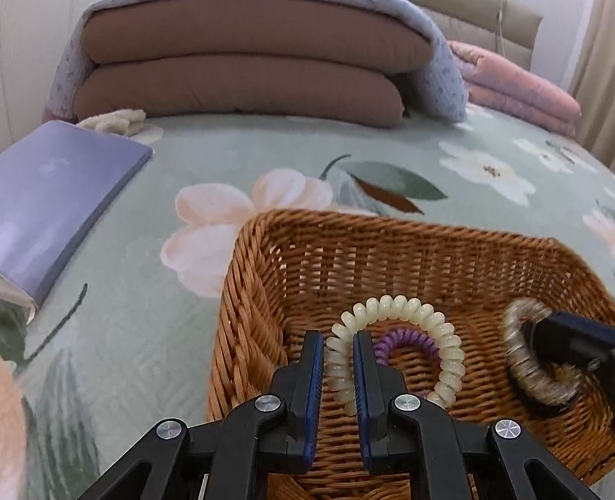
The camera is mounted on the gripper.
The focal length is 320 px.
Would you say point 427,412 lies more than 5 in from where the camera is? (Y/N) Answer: N
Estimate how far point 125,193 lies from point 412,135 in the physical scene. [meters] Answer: 0.468 m
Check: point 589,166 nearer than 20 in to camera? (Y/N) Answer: N
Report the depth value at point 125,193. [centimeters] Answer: 30.4 cm
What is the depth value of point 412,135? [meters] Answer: 0.534 m
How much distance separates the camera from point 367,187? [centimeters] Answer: 36.3 cm
